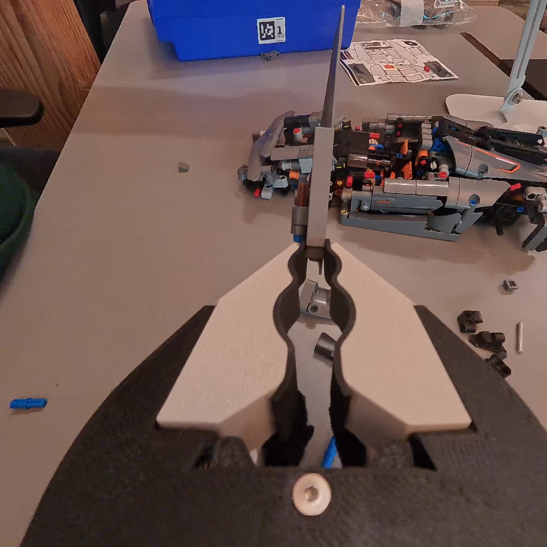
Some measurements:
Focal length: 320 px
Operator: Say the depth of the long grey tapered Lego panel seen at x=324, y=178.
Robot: It's about 13.2 centimetres away.
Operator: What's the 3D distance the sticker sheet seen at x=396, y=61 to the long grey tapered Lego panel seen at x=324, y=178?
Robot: Looks like 47.4 centimetres.
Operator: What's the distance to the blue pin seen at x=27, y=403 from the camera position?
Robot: It's roughly 19.6 centimetres from the lens.
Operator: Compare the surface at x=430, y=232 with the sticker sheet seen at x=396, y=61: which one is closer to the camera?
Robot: The surface at x=430, y=232, by the look of it.
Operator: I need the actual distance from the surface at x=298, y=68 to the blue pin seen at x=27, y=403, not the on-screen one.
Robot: About 48.1 centimetres.
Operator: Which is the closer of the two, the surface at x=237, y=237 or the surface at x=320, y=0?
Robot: The nearer one is the surface at x=237, y=237.
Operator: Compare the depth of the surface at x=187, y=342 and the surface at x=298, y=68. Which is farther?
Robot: The surface at x=298, y=68 is further away.
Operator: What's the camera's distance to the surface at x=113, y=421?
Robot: Estimated at 6.8 centimetres.
